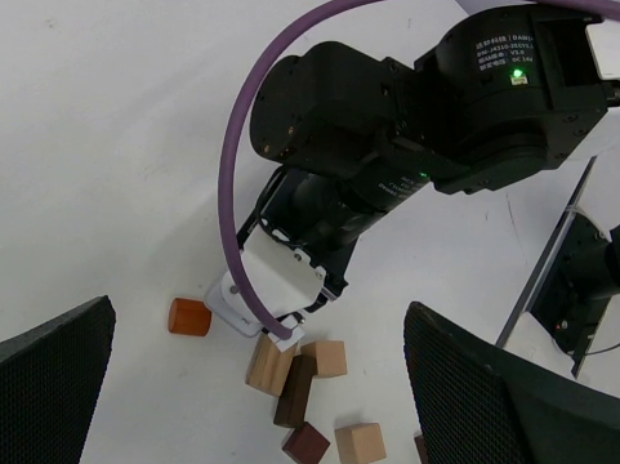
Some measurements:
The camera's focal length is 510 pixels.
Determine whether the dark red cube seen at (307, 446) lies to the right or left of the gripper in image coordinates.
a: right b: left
a
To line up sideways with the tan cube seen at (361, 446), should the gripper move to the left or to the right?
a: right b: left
a
